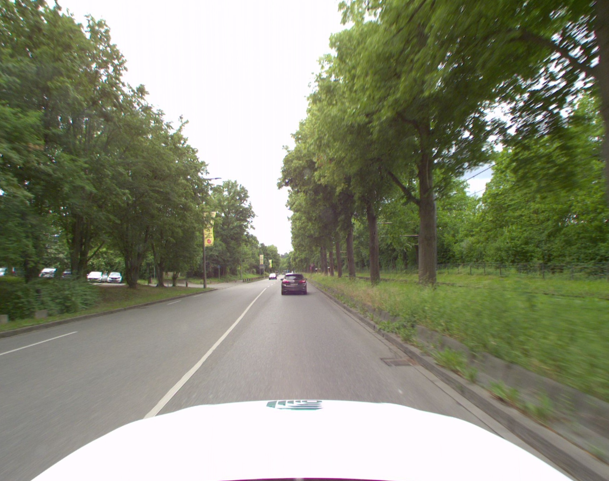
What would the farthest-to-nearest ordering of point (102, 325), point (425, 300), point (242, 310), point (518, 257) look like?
point (518, 257) → point (242, 310) → point (102, 325) → point (425, 300)

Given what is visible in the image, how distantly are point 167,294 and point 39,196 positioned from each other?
1472cm

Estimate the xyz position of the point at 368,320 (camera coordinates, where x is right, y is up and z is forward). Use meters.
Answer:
(1.78, -2.28, 9.66)

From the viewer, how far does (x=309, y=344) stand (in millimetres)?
7088

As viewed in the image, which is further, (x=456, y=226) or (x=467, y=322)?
(x=456, y=226)

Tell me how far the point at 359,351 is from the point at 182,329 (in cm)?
518

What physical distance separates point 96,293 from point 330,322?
11.6 meters

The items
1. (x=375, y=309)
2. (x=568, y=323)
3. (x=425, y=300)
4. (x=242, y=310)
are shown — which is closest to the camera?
(x=568, y=323)

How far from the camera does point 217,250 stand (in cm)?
5552

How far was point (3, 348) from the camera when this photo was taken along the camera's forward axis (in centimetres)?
723

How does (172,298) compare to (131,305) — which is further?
(172,298)

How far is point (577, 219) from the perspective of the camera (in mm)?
23572

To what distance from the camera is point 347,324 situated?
9.79 metres

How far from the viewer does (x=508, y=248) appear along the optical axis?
30.8 metres

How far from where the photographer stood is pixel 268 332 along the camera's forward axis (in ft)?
28.3

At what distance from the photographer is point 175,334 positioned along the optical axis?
333 inches

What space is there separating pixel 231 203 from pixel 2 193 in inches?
2063

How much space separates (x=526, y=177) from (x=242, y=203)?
58.9m

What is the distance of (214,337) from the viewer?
309 inches

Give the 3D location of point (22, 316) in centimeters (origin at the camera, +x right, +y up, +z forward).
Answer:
(-1023, -272, 1173)

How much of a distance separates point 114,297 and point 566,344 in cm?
2223

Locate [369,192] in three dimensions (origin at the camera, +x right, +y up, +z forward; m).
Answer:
(3.24, 2.33, 17.78)

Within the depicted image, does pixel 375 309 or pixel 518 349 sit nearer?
pixel 518 349
